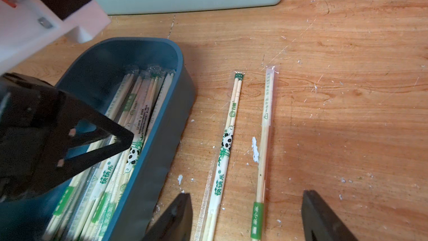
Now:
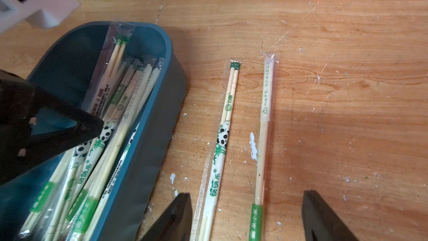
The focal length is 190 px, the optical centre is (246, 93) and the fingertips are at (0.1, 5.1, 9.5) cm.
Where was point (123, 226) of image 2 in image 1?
[134, 223]
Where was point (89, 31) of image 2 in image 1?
[110, 46]
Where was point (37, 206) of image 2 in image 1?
[58, 209]
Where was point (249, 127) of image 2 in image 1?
[251, 132]
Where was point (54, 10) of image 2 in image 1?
[88, 27]
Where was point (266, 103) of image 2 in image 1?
[267, 109]
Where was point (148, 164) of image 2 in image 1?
[159, 165]
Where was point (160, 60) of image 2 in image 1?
[172, 71]
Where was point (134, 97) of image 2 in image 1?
[147, 104]
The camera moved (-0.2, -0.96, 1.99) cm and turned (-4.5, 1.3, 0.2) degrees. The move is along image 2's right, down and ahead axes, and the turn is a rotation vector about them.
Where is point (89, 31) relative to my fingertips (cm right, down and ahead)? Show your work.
Match in image 1: (110, 46)
Lens distortion: small
Without the rotation = (110, 46) rotated by (4.5, -1.3, -0.2) degrees = (100, 29)
Shift in x = 100 - 89 = 11 px
Pixels from centre = 100 - 246 = -146 px
Depth = (focal length * move right - pixels from centre * move ahead) / shift = (190 * (-0.2) - (-146) * 1.99) / 11 = (-38 - (-290.54)) / 11 = 252.54 / 11 = 23.0 cm
Right of the camera: about -19.1 cm
Down from the camera: about -7.0 cm
Offset = (right, down, depth) - fingertips = (-19.1, -7.0, 23.0) - (0.1, 5.1, 9.5) = (-19.2, -12.1, 13.5) cm
Between the fingers? no
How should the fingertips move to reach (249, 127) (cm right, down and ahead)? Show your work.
Match in image 1: (251, 132)
Lens distortion: small, but non-square pixels can throw off triangulation
Estimated depth: about 21.1 cm
Right of the camera: about 0.3 cm
Down from the camera: about 3.5 cm
Offset = (right, down, depth) - fingertips = (0.3, 3.5, 21.1) - (0.1, 5.1, 9.5) = (0.2, -1.6, 11.6) cm
Between the fingers? no
